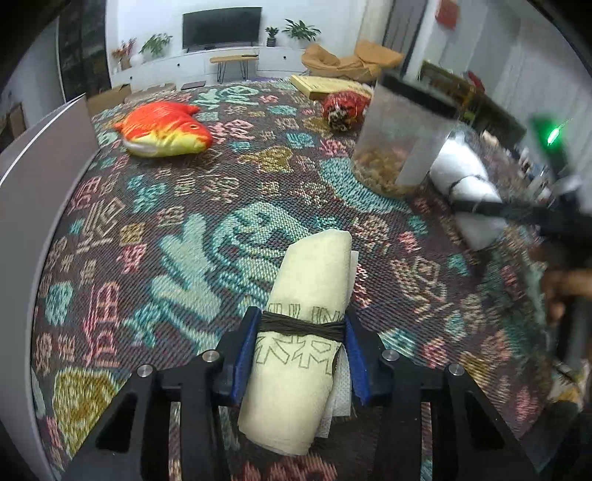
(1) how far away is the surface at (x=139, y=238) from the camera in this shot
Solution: Approximately 17.6 centimetres.
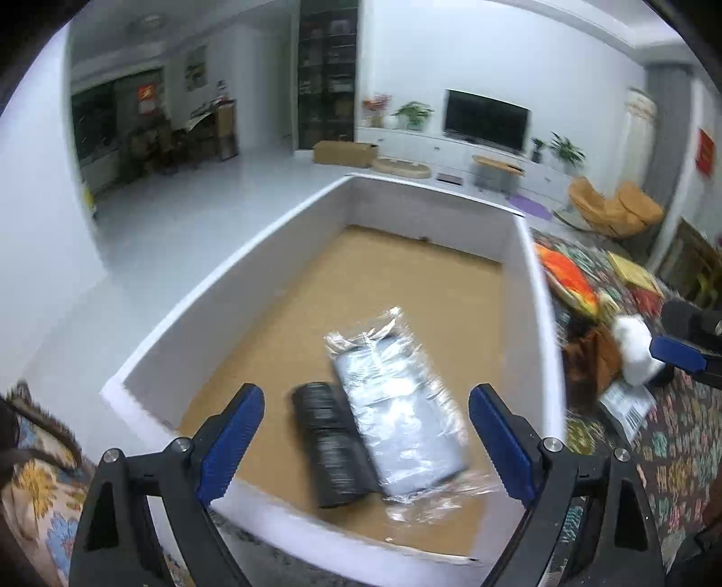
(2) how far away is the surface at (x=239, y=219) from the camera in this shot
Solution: Approximately 185.3 centimetres.
